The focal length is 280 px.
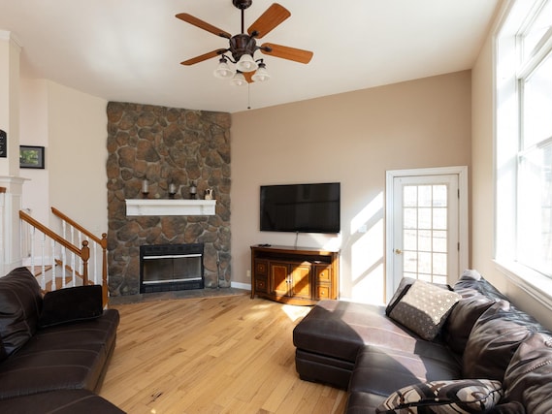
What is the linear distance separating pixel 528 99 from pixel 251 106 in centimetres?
371

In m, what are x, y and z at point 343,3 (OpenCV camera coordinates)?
(0.58, -1.72, 2.38)

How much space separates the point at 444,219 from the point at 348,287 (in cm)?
162

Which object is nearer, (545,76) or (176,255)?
(545,76)

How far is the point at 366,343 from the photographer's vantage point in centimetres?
206

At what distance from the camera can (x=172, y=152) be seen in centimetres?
493

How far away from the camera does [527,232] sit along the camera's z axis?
226 centimetres

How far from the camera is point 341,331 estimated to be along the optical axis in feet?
7.28

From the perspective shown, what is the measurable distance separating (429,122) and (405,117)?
12.4 inches

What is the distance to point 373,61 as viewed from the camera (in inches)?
132

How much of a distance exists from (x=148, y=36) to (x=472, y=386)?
3.63 meters

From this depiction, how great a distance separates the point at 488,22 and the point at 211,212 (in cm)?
440

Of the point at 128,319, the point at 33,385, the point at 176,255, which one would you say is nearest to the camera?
the point at 33,385

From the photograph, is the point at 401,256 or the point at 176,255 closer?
the point at 401,256

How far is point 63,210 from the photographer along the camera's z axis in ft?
13.6

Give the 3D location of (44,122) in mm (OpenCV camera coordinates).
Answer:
(-3254, -1185, 3971)

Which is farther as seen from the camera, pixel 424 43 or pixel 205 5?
pixel 424 43

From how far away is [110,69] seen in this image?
11.7ft

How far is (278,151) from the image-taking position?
482 cm

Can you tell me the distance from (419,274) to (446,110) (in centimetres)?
220

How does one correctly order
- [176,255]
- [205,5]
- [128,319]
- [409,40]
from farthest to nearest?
[176,255]
[128,319]
[409,40]
[205,5]

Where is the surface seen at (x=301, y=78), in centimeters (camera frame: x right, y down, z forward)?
(34, -174, 379)

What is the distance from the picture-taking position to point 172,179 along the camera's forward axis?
4.93 metres
